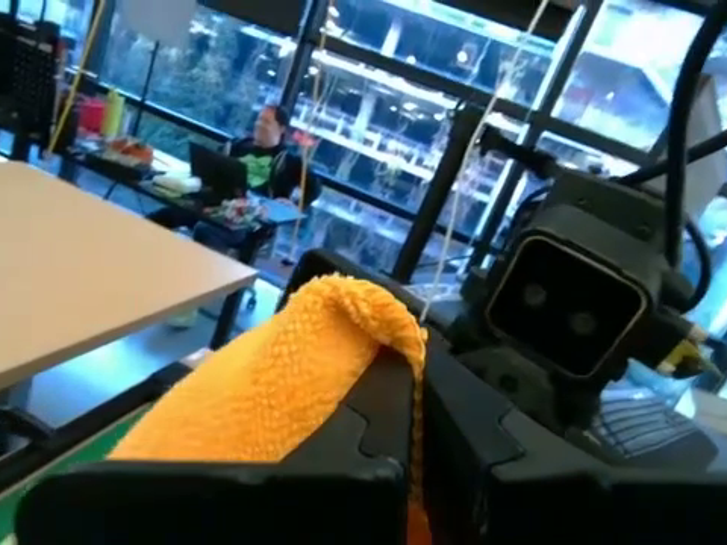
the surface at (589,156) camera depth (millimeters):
2859
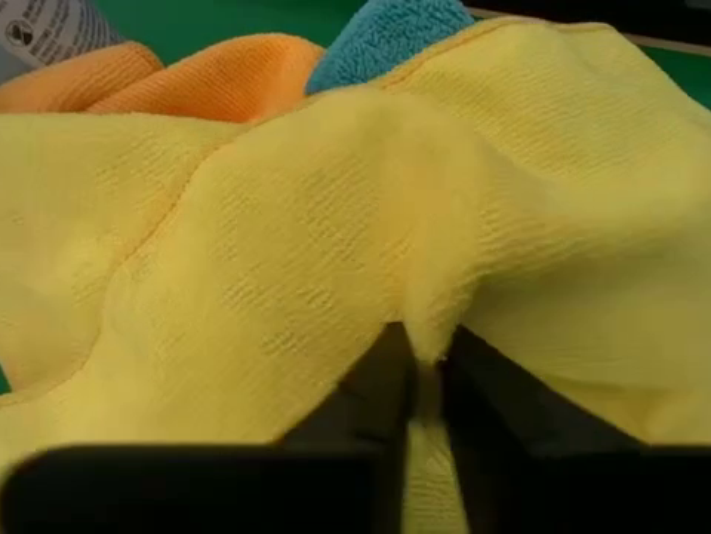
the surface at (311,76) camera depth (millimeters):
152
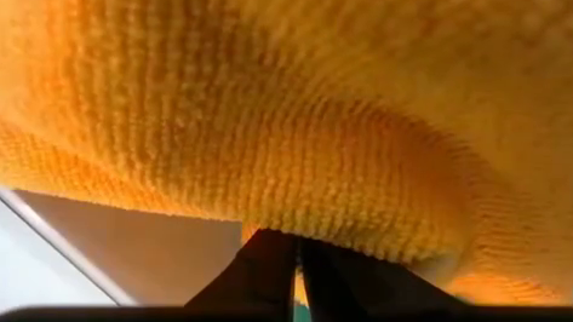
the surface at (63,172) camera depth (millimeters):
83
